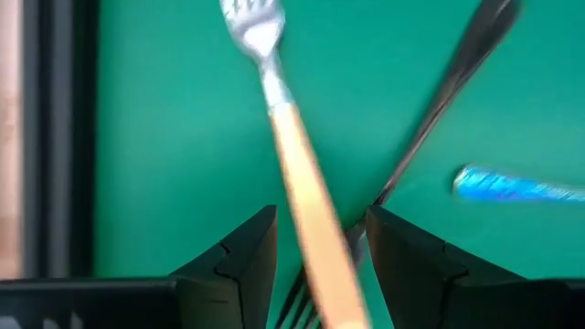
Suppose the cream-handled fork near x=254, y=16 and the blue iridescent handle near x=480, y=184 swapped positions. From the camera's view, which side of the blue iridescent handle near x=480, y=184 would the cream-handled fork near x=254, y=16 sit on, left or right?
Right.
If the blue iridescent handle near x=480, y=184 and the cream-handled fork near x=254, y=16 traded places, would the cream-handled fork near x=254, y=16 then be on the right or left of the blue iridescent handle near x=480, y=184 in the photo?
Right.
